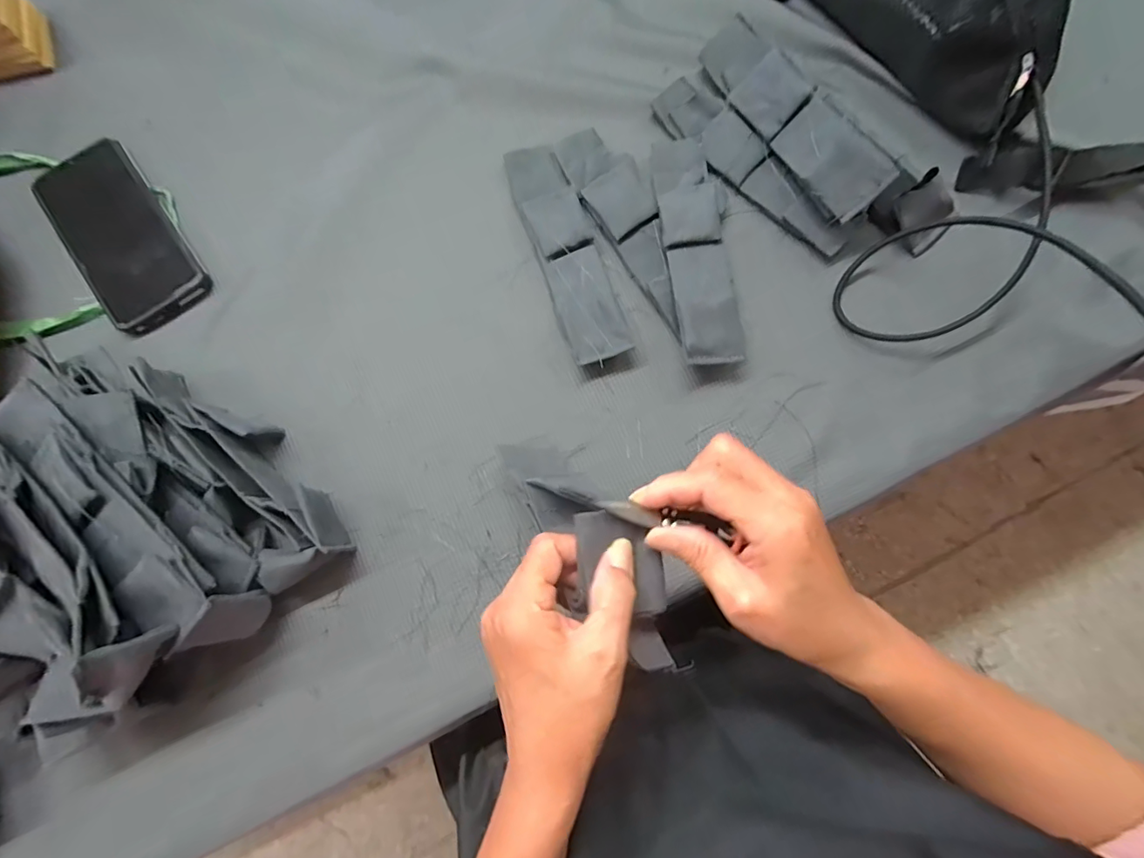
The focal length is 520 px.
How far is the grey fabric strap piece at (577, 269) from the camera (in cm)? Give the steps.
Edges: (529, 147), (607, 359)
Physical size across the line of sight ~ 18.2 cm
Size in pixels = sqrt((607 - 529)**2 + (359 - 147)**2) = 226 px
Distance = focal length * physical size / size in pixels = 520 * 18.2 / 226 = 41.9 cm
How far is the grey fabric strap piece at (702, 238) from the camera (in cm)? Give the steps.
Edges: (679, 140), (715, 365)
Physical size across the line of sight ~ 18.1 cm
Size in pixels = sqrt((715 - 679)**2 + (365 - 140)**2) = 228 px
Distance = focal length * physical size / size in pixels = 520 * 18.1 / 228 = 41.3 cm
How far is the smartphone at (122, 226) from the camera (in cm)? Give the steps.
Edges: (67, 158), (173, 320)
Physical size across the line of sight ~ 15.6 cm
Size in pixels = sqrt((173 - 67)**2 + (320 - 158)**2) = 194 px
Distance = focal length * physical size / size in pixels = 520 * 15.6 / 194 = 41.8 cm
